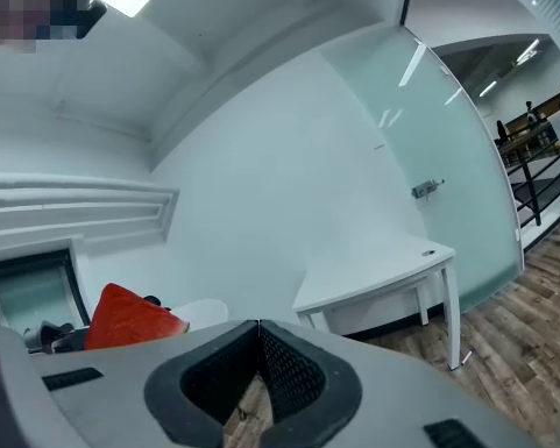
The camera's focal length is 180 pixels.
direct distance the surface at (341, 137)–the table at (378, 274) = 3.3 ft
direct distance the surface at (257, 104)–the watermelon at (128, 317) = 5.7 ft
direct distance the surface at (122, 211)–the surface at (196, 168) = 3.1 ft
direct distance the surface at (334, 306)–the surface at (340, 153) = 3.4 ft
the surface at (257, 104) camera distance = 4.6 ft
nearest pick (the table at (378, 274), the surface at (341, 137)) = The table at (378, 274)
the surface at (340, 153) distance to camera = 4.1 ft
